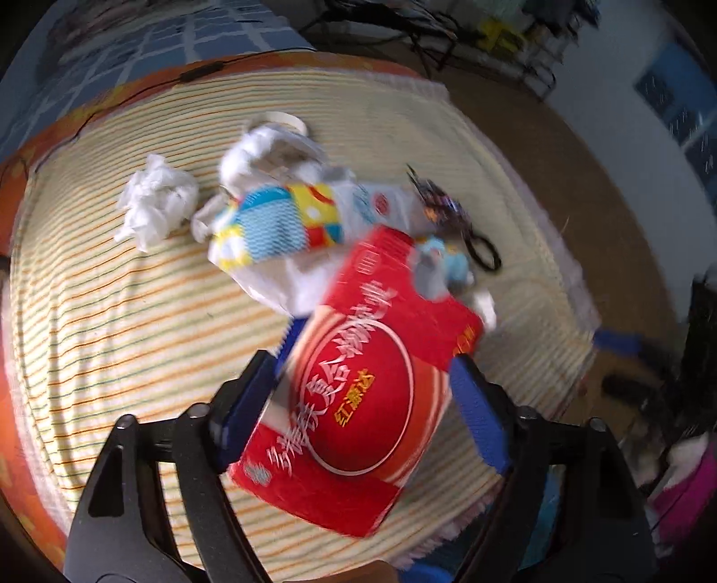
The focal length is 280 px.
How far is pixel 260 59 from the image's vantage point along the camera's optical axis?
1.012 feet

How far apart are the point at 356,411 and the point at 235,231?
0.099 m

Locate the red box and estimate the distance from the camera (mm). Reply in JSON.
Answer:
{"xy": [358, 398], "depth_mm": 111}

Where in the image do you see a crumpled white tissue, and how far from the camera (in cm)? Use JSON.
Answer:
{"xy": [155, 199], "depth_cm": 13.0}

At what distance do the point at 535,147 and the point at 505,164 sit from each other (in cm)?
129.8

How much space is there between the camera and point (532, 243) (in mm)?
278

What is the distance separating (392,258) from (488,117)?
1476 mm

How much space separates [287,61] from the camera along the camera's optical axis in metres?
0.325

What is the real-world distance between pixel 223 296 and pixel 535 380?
0.865 ft

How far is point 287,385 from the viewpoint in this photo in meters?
0.108

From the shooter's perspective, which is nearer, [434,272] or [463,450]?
[434,272]

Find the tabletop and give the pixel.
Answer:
(111, 314)

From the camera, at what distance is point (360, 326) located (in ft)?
0.393

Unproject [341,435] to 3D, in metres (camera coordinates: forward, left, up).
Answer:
(0.105, 0.008, -0.065)

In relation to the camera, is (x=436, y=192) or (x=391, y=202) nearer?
(x=391, y=202)

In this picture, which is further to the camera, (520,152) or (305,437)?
(520,152)

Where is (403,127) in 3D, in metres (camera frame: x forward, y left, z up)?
(0.285, -0.051, 0.183)

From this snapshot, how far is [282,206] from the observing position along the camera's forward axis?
13.2 cm

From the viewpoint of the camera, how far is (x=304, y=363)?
0.111 metres

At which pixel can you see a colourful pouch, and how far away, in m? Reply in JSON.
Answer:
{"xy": [277, 224], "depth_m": 0.130}

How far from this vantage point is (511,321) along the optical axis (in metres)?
0.218
